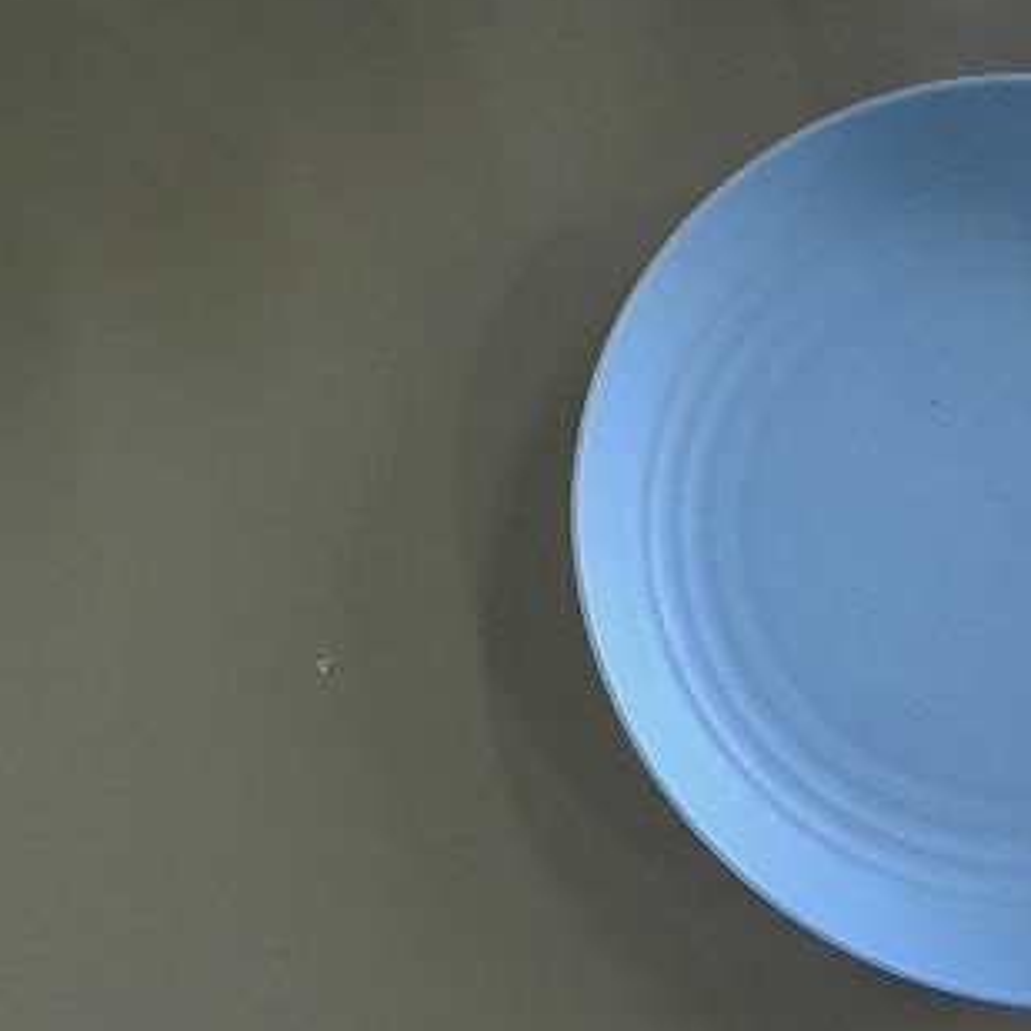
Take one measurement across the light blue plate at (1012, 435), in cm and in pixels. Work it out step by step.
Actual size ≈ 22.6 cm
Opposite edges: (1005, 78), (1005, 999)
Size in the image = 999 - 78 = 921 px
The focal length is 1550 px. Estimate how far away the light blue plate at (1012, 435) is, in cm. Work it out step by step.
Distance = focal length · actual size / size in the image = 1550 · 22.6 / 921 = 38.0 cm
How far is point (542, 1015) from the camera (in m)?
0.386
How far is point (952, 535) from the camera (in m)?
0.397
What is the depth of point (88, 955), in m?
0.393
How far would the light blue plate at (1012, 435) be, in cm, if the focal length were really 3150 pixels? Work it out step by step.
Distance = focal length · actual size / size in the image = 3150 · 22.6 / 921 = 77.3 cm
